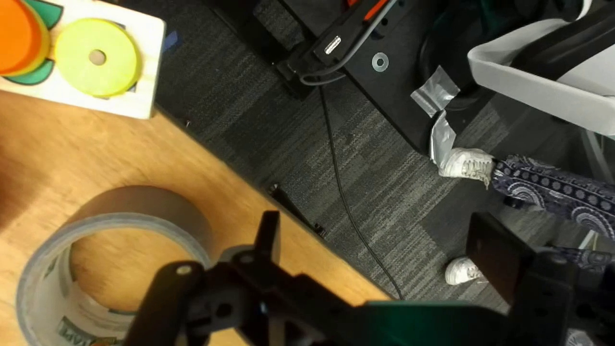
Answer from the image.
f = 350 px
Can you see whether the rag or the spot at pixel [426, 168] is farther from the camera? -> No rag in view.
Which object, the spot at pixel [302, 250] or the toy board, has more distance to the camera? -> The spot at pixel [302, 250].
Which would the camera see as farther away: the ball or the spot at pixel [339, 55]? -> Ball not found.
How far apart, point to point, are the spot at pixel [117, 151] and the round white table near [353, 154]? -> Can't see any round white table.
